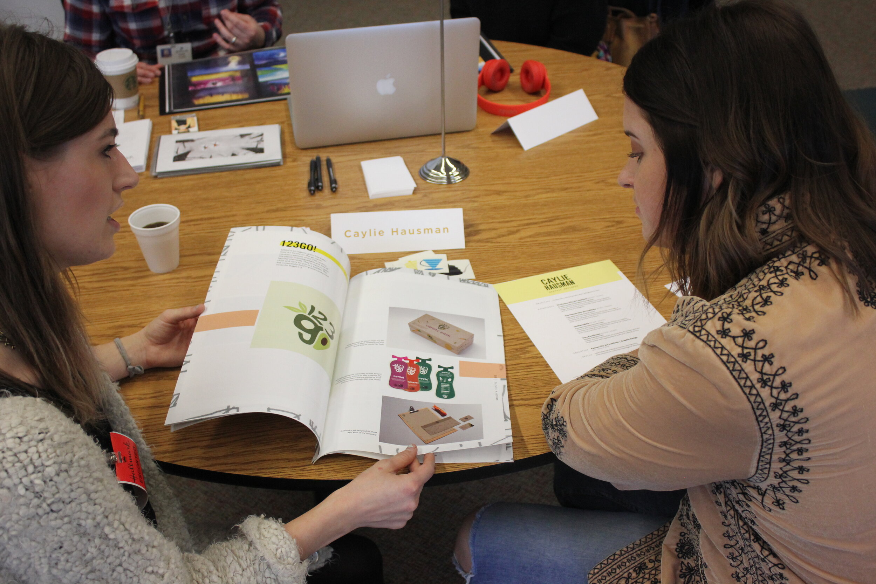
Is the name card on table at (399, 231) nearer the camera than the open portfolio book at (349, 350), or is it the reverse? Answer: It's the open portfolio book.
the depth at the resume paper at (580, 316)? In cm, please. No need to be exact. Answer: About 132 centimetres from the camera.
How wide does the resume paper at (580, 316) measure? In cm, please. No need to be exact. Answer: My estimate is 22 centimetres.
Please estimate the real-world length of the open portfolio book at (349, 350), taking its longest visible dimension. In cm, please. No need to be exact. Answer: That's around 40 centimetres.
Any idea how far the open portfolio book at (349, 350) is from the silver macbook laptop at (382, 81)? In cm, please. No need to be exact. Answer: Close to 61 centimetres.
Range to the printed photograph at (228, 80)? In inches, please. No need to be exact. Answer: Looks like 75 inches.
